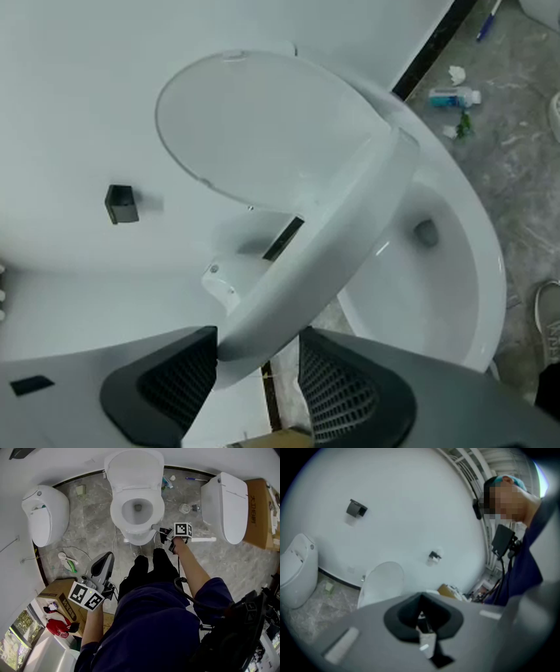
Prompt: Give me the depth of pixel 372,67. Use millimetres. Number only.
Response: 558

Prompt: what is distance of pixel 135,140 to the camera
Use millimetres. Number only.
Response: 576

Prompt: Please report the distance between the lens and pixel 144,201. Use millimetres. Number only.
Response: 821

Prompt: How distant is pixel 135,140 from pixel 372,67 (millimetres)? Number only.
Response: 870

Prompt: Can you tell how far pixel 102,158 is from the camera (millimetres)? Number only.
Response: 573

Prompt: Checking: how far is pixel 235,226 from my camera right now (millimetres)? Number only.
Response: 1172

Prompt: Could you work out the distance between pixel 235,226 and pixel 144,201 (millimetres)? Number only.
Response: 530

